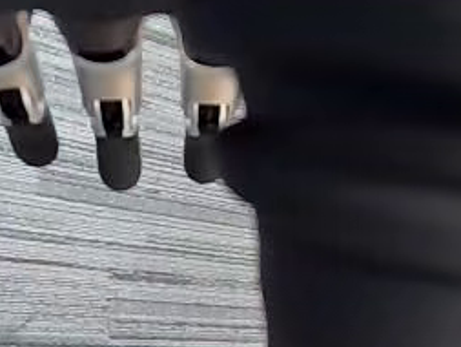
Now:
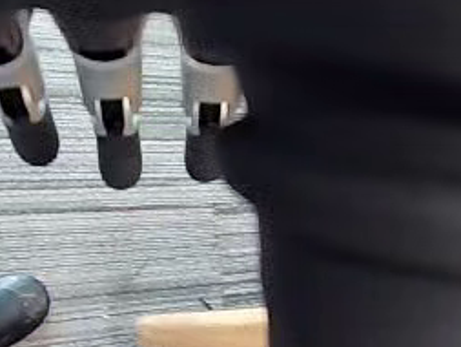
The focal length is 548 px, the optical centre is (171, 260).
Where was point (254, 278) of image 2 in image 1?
[140, 343]
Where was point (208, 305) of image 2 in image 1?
out of view
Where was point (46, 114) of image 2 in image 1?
on the gripper
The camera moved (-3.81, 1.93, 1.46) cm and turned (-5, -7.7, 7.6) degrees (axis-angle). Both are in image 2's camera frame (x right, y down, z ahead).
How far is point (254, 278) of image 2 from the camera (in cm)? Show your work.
In image 1: (140, 343)
Lens distortion: small
Corrected for the turn = (140, 343) rotated by (5, 7.7, -7.6) degrees = (222, 293)
Shift in x = 222 - 254 = -32 px
Pixels from centre = 222 - 171 = 51 px
Depth = (focal length × move right - pixels from centre × move ahead) / shift = (548 × (-3.81) - 51 × 1.46) / (-32) = (-2087.88 - 74.46) / (-32) = -2162.34 / (-32) = 67.6 cm
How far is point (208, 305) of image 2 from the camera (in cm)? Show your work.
In image 1: out of view, so can't triangulate
Estimated depth ≈ 65.1 cm
